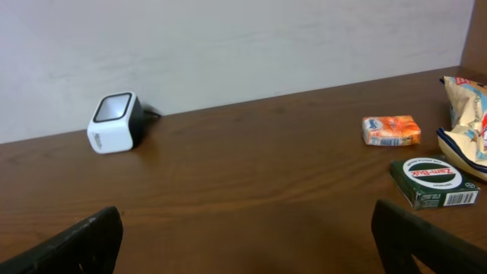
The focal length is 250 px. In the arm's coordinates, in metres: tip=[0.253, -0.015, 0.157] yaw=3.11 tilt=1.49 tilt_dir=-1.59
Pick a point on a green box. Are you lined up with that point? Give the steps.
Green box: at (435, 186)
Where the gripper would land if lowered straight down: below the picture
Offset right in the picture ≈ 0.199 m
Offset up in the picture ≈ 0.151 m
Picture right, in the arm's axes = (cos(yaw), sin(yaw)) = (cos(3.11), sin(3.11)) = (-1.000, 0.032)
Picture up, in the arm's axes = (-sin(yaw), cos(yaw)) = (-0.032, -1.000)
Move = offset right × picture right + offset up × picture up = 0.199 × (-1.000, 0.032) + 0.151 × (-0.032, -1.000) = (-0.204, -0.145) m
New position = tip + move = (0.253, -0.015) + (-0.204, -0.145) = (0.049, -0.160) m
Length of the move = √((-0.204)² + (-0.145)²) = 0.250 m
Lined up (within 0.02 m)? 0.250 ≥ 0.02, so no
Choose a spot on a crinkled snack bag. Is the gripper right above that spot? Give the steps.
Crinkled snack bag: at (462, 141)
Where the gripper would land if lowered straight down: below the picture
Offset right in the picture ≈ 0.248 m
Offset up in the picture ≈ 0.189 m
Picture right, in the arm's axes = (cos(yaw), sin(yaw)) = (cos(3.11), sin(3.11)) = (-1.000, 0.032)
Picture up, in the arm's axes = (-sin(yaw), cos(yaw)) = (-0.032, -1.000)
Move = offset right × picture right + offset up × picture up = 0.248 × (-1.000, 0.032) + 0.189 × (-0.032, -1.000) = (-0.254, -0.181) m
New position = tip + move = (0.253, -0.015) + (-0.254, -0.181) = (-0.001, -0.196) m
Length of the move = √((-0.254)² + (-0.181)²) = 0.312 m
Lined up (within 0.02 m)? 0.312 ≥ 0.02, so no
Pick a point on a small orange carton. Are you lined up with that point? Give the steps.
Small orange carton: at (389, 130)
Where the gripper would land if lowered straight down: below the picture
Offset right in the picture ≈ 0.211 m
Offset up in the picture ≈ 0.277 m
Picture right, in the arm's axes = (cos(yaw), sin(yaw)) = (cos(3.11), sin(3.11)) = (-1.000, 0.032)
Picture up, in the arm's axes = (-sin(yaw), cos(yaw)) = (-0.032, -1.000)
Move = offset right × picture right + offset up × picture up = 0.211 × (-1.000, 0.032) + 0.277 × (-0.032, -1.000) = (-0.220, -0.270) m
New position = tip + move = (0.253, -0.015) + (-0.220, -0.270) = (0.033, -0.285) m
Length of the move = √((-0.220)² + (-0.270)²) = 0.348 m
Lined up (within 0.02 m)? 0.348 ≥ 0.02, so no
